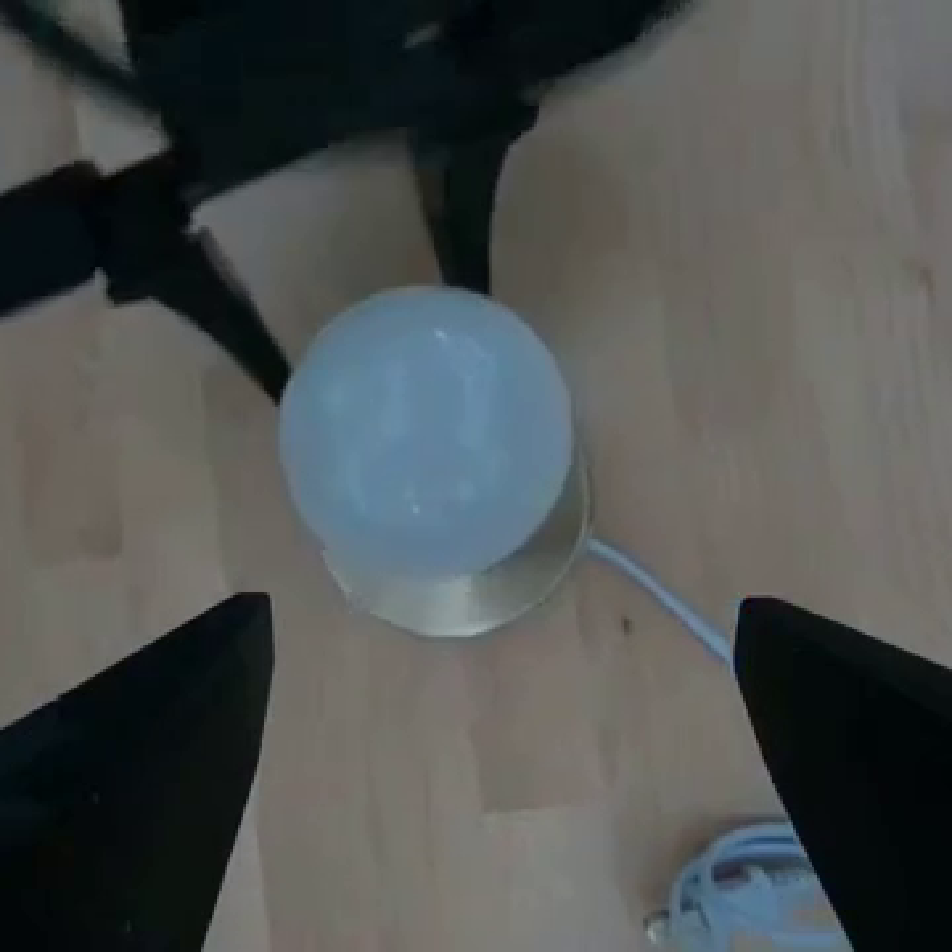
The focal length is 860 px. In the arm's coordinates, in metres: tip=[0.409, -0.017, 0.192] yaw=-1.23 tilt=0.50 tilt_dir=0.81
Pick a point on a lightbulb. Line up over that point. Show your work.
Lightbulb: pixel (427, 440)
Going straight down, the gripper lands at: (581, 581)
Offset right in the image ≈ -0.022 m
Offset up in the image ≈ 0.032 m
Image right, in the arm's axes = (cos(yaw), sin(yaw)) = (cos(-1.23), sin(-1.23)) = (0.334, -0.942)
Image up, in the arm's axes = (-sin(yaw), cos(yaw)) = (0.942, 0.334)
Move = offset right * image right + offset up * image up = -0.022 * (0.334, -0.942) + 0.032 * (0.942, 0.334) = (0.023, 0.031) m
New position = tip + move = (0.409, -0.017) + (0.023, 0.031) = (0.432, 0.014) m
Distance to move = sqrt(0.023^2 + 0.031^2) = 0.039 m
Lined up before moving (within 0.02 m)? 0.039 >= 0.02, so no
